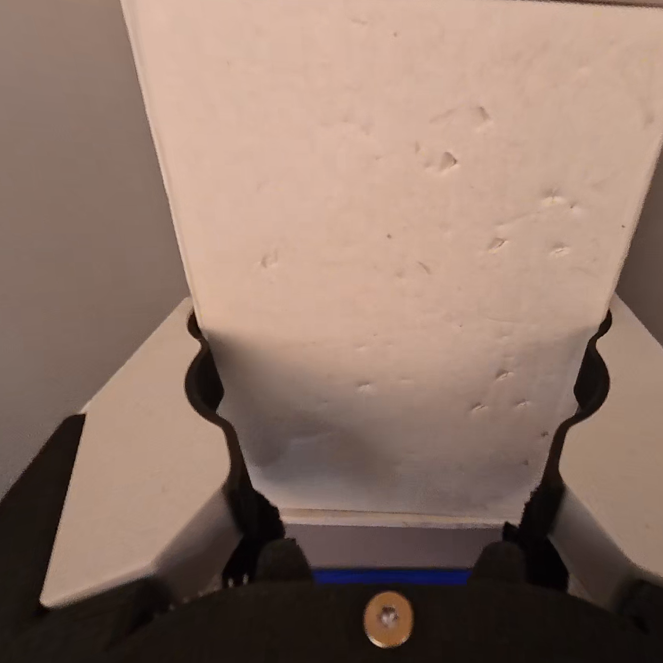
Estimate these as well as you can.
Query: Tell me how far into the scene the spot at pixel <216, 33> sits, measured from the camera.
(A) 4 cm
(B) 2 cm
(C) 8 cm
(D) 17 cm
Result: C
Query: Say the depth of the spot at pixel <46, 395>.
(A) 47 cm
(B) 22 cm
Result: B
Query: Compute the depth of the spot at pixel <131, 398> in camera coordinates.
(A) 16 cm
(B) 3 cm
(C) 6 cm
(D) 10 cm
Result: D
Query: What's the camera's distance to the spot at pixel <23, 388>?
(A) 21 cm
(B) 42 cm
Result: A
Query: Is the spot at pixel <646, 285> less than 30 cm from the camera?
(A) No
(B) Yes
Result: B
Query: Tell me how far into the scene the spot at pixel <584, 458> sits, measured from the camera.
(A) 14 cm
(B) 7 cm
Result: B
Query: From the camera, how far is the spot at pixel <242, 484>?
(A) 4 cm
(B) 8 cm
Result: B
